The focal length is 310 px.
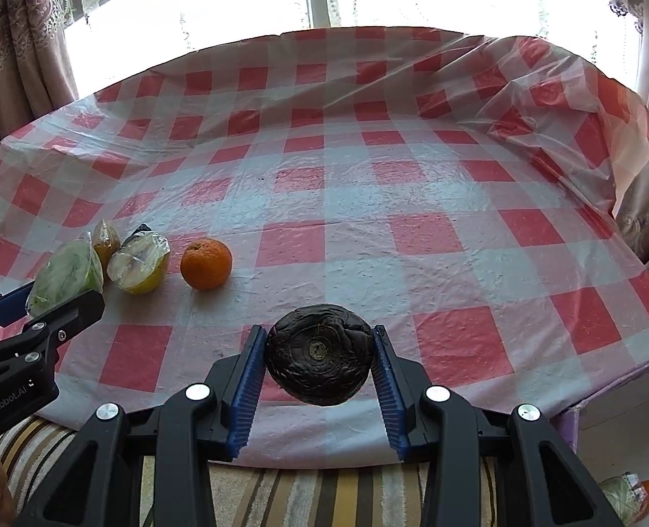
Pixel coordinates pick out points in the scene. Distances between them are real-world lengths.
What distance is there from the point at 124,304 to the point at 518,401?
0.300 m

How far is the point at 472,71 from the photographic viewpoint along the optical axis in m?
0.396

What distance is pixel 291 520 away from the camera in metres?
0.109

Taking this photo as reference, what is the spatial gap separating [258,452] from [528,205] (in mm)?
321

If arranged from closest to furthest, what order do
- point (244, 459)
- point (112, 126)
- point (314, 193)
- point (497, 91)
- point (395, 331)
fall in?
point (244, 459) < point (395, 331) < point (314, 193) < point (497, 91) < point (112, 126)

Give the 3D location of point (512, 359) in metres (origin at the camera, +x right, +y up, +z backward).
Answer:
(0.116, -0.060, -0.159)

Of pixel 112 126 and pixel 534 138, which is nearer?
pixel 534 138

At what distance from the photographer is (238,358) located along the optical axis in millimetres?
95

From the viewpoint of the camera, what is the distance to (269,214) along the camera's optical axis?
0.292 metres

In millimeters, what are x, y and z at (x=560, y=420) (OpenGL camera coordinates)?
(140, -93, -124)

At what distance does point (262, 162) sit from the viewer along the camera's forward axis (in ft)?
1.257

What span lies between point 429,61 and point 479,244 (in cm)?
40.4

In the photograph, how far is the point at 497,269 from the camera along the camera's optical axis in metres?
0.213

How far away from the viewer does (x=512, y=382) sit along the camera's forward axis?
149mm

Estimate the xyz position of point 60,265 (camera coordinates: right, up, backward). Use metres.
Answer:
(-0.158, -0.002, -0.135)

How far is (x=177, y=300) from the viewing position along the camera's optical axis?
0.732ft

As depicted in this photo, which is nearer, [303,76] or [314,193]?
[314,193]

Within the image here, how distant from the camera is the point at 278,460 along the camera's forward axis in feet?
0.444

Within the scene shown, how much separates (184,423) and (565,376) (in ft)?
0.674

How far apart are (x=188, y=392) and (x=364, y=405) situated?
10.8 centimetres

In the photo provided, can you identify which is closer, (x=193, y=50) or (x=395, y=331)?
(x=395, y=331)

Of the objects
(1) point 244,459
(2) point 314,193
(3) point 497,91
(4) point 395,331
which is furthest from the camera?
(3) point 497,91

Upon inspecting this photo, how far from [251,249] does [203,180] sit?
17.5 centimetres
